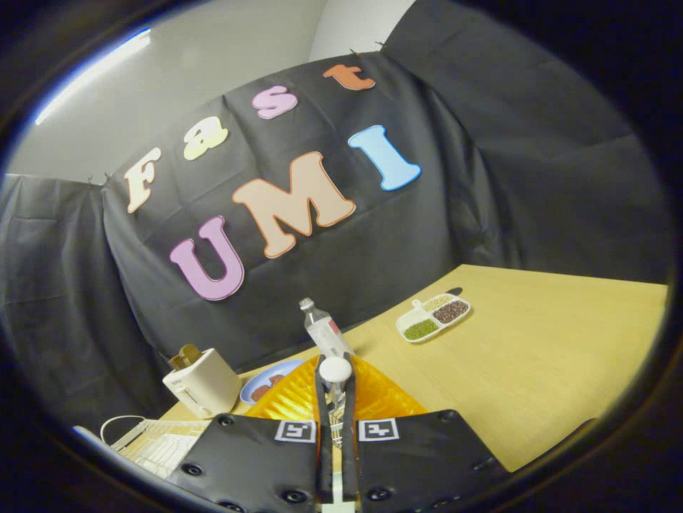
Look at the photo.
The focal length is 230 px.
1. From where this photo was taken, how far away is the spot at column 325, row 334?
0.435 m
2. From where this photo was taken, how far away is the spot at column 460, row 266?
0.699 m
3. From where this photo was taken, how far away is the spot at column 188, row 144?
0.790 m
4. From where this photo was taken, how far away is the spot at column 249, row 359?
0.807 m
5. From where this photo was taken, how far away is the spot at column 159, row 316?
0.753 m
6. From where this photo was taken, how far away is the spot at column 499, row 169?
0.678 m
